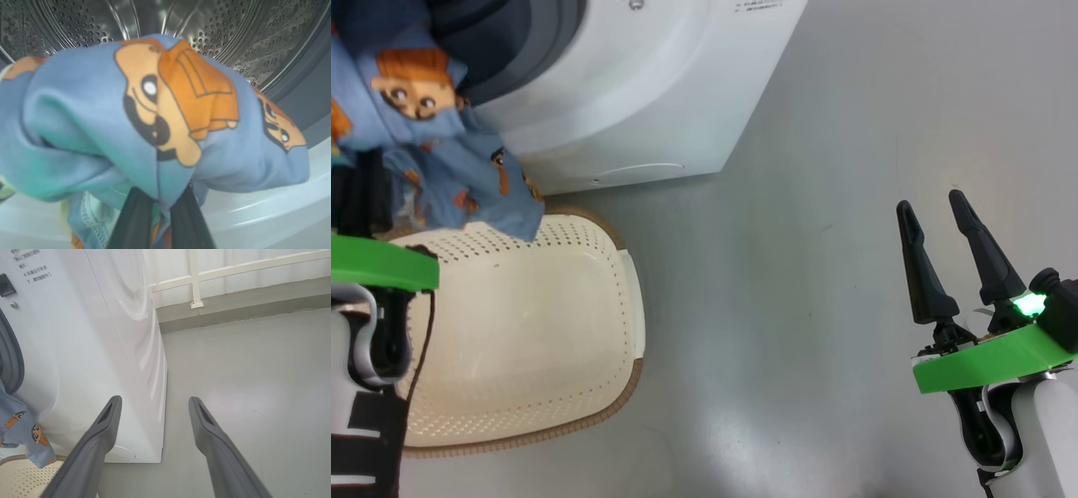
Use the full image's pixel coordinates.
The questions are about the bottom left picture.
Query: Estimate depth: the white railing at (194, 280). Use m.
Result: I'd estimate 0.90 m.
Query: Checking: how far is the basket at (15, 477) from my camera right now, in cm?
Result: 39 cm.
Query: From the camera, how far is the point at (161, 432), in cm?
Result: 47 cm from the camera.
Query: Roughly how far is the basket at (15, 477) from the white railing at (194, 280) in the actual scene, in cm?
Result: That's roughly 107 cm.
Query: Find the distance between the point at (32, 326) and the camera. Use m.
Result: It's about 0.20 m away.
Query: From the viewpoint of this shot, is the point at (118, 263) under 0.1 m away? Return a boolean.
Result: False
